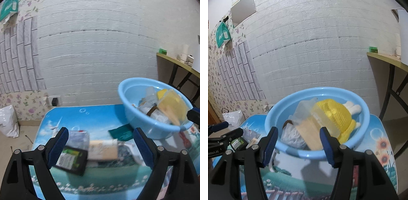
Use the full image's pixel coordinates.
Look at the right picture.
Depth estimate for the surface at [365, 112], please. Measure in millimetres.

178 mm.

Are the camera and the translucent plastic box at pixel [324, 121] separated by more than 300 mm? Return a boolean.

False

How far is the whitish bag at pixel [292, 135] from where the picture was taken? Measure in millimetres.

180 mm.

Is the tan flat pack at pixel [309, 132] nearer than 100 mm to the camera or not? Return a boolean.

False

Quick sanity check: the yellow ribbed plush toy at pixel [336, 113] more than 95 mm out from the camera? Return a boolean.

True

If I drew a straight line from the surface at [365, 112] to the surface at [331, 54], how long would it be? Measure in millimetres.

510 mm.

